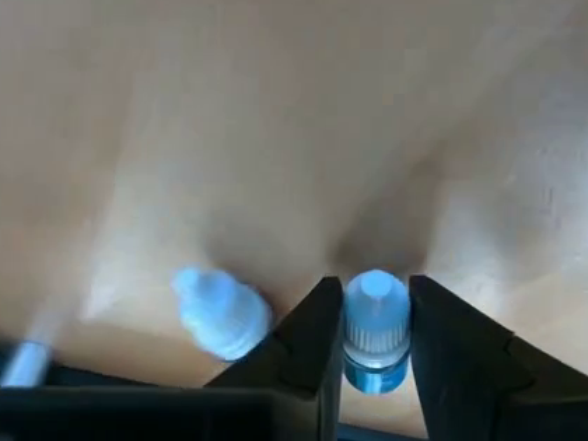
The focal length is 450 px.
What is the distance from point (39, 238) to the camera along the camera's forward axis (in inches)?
4.37

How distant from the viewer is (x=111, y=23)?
64 millimetres

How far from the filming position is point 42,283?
0.423ft

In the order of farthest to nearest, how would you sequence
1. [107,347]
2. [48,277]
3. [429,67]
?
[107,347]
[48,277]
[429,67]

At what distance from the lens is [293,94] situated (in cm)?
7.0

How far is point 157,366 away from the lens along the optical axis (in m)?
0.169

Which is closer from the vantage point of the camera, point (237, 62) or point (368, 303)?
point (237, 62)

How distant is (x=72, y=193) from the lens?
0.313ft

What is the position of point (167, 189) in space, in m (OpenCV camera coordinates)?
(-0.025, -0.006, 0.091)

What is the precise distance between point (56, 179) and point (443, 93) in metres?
0.075

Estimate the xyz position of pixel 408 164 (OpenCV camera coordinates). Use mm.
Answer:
(20, -10, 80)

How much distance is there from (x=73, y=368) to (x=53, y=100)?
0.451 ft

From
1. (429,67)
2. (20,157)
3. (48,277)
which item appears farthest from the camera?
(48,277)

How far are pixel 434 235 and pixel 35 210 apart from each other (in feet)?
0.285

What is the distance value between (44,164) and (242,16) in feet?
0.173

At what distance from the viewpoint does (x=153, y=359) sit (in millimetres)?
163

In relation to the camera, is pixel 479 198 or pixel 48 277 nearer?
pixel 479 198

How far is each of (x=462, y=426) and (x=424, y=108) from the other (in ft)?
0.158

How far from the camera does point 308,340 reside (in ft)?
0.233

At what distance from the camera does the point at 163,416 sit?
35 mm

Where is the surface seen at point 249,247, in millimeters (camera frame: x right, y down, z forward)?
(-10, 6, 104)

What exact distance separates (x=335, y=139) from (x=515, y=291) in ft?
0.212

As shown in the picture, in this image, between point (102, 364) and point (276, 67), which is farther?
point (102, 364)
